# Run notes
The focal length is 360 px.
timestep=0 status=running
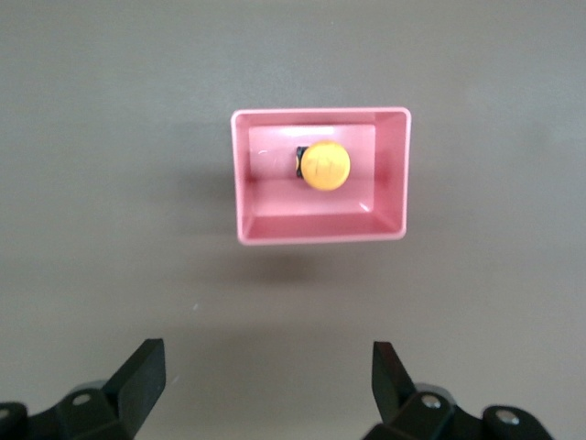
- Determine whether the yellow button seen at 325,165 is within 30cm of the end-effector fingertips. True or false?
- True.
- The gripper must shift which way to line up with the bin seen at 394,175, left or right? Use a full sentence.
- Relative to the gripper, the bin seen at 394,175 is on the right.
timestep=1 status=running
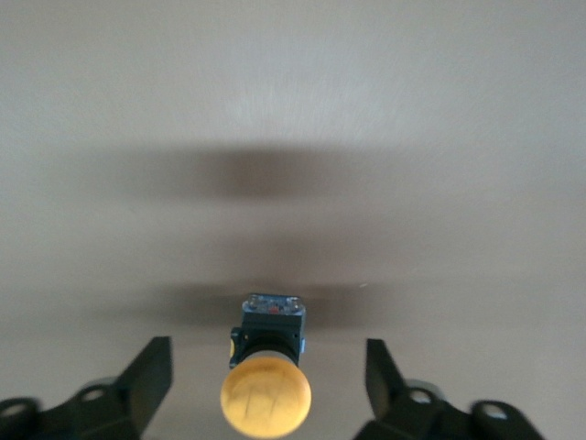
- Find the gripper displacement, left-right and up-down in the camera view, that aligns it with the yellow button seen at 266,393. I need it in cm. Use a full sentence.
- The alignment correction needed for the yellow button seen at 266,393 in the end effector's frame is 0.1cm to the left and 0.9cm down.
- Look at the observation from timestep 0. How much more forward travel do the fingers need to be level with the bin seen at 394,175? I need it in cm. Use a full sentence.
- The gripper's remaining advance to be level with the bin seen at 394,175 is 16.9cm.
